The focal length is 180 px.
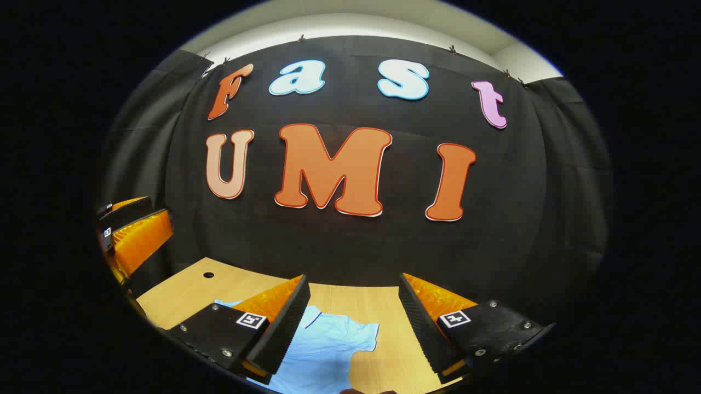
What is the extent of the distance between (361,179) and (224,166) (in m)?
0.528

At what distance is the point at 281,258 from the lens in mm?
599

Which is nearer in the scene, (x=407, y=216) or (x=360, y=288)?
(x=407, y=216)

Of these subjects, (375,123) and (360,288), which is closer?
(375,123)

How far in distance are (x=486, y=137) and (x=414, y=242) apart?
21.90 inches

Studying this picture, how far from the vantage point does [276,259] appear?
0.602m

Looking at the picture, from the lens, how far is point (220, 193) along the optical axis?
1.806ft

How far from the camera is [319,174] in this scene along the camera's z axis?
0.526 metres

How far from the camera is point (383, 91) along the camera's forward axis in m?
0.491

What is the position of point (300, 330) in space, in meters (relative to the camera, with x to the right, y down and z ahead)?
(-0.142, 0.405, 0.345)

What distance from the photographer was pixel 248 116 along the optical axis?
511mm

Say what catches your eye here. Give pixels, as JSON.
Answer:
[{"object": "desk", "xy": [186, 290]}, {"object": "shirt", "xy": [323, 355]}]

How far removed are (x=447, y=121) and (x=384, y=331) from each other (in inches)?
31.83

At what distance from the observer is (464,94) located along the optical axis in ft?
1.572

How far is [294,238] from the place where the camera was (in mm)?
574

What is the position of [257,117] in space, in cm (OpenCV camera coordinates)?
(-35.0, -35.4, 51.0)

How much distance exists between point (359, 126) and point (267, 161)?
1.078 feet
